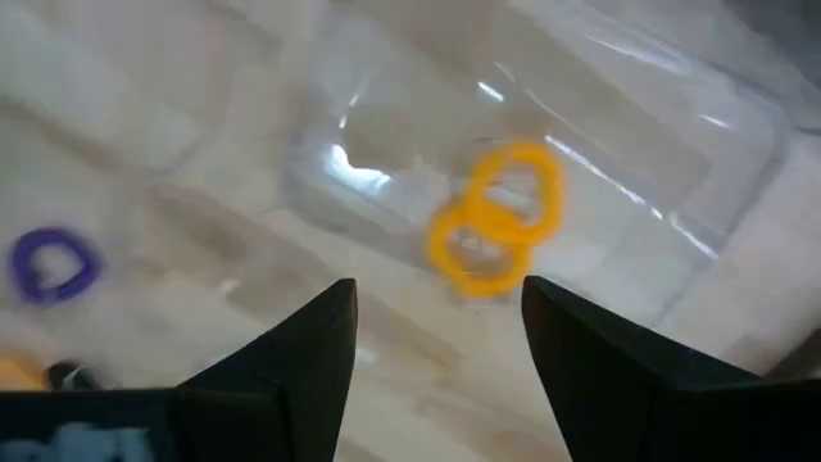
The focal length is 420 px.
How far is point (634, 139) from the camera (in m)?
0.206
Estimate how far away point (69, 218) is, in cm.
23.7
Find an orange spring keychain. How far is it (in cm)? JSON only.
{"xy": [477, 213], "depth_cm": 22.3}
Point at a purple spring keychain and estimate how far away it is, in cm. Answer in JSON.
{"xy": [41, 238], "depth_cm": 23.9}
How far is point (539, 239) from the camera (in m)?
0.225
